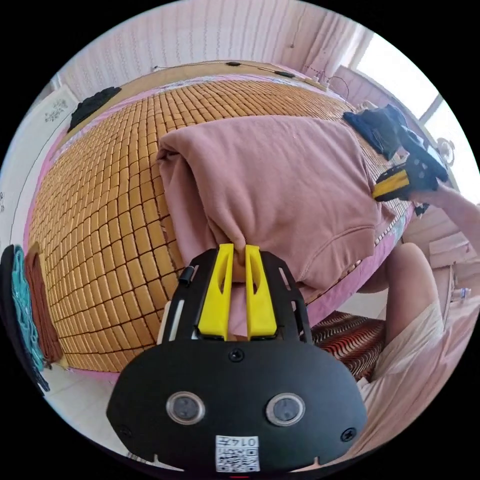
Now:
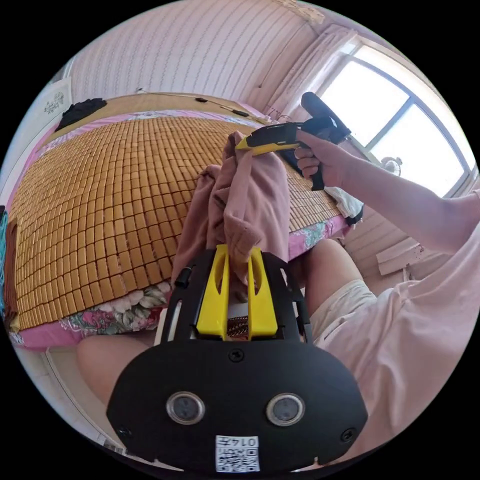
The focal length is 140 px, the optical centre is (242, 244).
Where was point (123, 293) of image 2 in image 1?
hidden
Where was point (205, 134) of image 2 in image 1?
[264, 97]
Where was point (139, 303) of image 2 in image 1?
hidden
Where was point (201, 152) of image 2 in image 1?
hidden
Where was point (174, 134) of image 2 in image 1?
[226, 100]
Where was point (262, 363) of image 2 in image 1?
on the gripper
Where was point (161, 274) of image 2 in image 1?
hidden
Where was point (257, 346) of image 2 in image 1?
on the gripper
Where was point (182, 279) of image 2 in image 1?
on the gripper
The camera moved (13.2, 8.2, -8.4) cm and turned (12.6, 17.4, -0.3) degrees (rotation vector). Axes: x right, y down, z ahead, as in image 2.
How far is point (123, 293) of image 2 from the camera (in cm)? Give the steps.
In image 1: hidden, so can't triangulate
Depth ≈ 17.3 cm
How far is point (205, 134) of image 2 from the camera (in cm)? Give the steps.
In image 1: (264, 97)
Lens distortion: too large to triangulate
Depth ≈ 49.8 cm
